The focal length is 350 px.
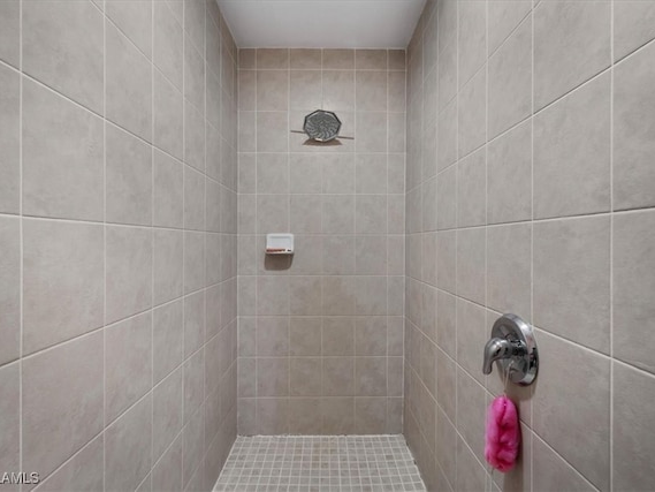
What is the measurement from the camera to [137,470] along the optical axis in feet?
3.57

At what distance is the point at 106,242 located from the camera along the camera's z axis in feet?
3.08

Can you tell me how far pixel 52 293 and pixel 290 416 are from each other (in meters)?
1.96

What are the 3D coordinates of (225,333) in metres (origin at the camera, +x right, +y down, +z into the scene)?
(-0.61, 0.52, 2.07)

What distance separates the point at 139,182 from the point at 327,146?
4.74ft

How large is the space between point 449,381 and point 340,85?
191 centimetres

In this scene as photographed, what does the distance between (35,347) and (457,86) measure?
5.25 feet

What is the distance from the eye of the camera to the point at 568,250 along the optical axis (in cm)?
76

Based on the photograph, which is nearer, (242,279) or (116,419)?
(116,419)

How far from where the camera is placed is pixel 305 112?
234 centimetres

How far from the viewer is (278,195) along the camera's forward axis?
2.35 m

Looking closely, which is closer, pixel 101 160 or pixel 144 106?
pixel 101 160

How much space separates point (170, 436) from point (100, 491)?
418 mm

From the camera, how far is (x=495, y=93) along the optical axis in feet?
3.66

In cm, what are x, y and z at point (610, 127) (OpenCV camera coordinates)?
(53, -22, 66)

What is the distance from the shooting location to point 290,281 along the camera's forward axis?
2371mm

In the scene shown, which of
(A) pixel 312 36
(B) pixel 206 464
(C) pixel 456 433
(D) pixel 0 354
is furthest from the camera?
(A) pixel 312 36

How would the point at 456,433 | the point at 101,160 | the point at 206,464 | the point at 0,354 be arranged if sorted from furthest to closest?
1. the point at 206,464
2. the point at 456,433
3. the point at 101,160
4. the point at 0,354

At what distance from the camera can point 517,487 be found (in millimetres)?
964

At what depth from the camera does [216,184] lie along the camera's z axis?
190cm

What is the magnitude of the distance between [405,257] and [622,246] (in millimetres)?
1723

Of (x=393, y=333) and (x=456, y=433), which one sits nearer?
(x=456, y=433)

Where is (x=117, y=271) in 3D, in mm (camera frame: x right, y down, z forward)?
(-594, 72, 992)
